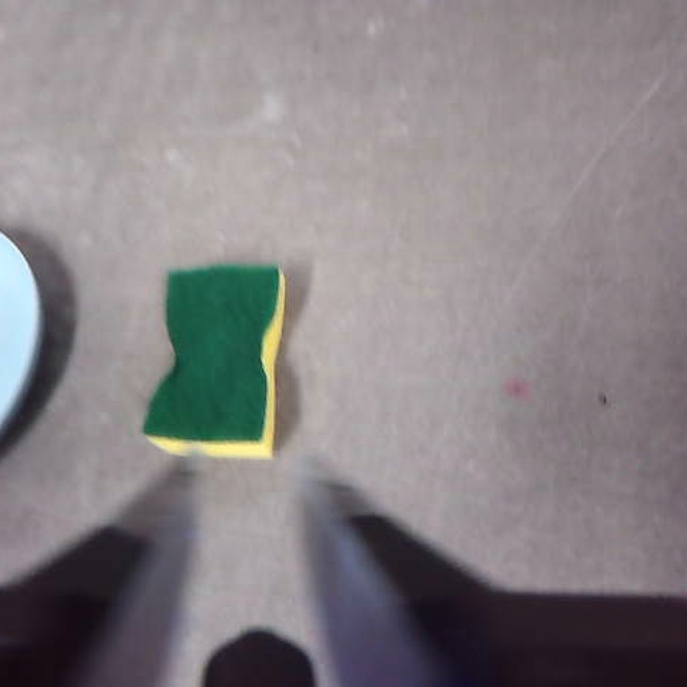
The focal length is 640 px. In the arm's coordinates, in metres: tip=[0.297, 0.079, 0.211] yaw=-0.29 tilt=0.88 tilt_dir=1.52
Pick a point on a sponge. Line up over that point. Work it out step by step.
Sponge: pixel (213, 404)
Spot straight below the gripper: (363, 586)
Error right in the picture ≈ -0.065 m
Error up in the picture ≈ 0.085 m
Picture right, in the arm's axes = (cos(yaw), sin(yaw)) = (cos(-0.29), sin(-0.29)) = (0.958, -0.286)
Picture up, in the arm's axes = (-sin(yaw), cos(yaw)) = (0.286, 0.958)
Move = error right × picture right + error up × picture up = -0.065 × (0.958, -0.286) + 0.085 × (0.286, 0.958) = (-0.038, 0.100) m
Goal = tip + move = (0.297, 0.079) + (-0.038, 0.100) = (0.259, 0.179) m
Length of the move = √((-0.038)² + 0.100²) = 0.107 m
Lined up to begin with (within 0.02 m)? 0.107 ≥ 0.02, so no
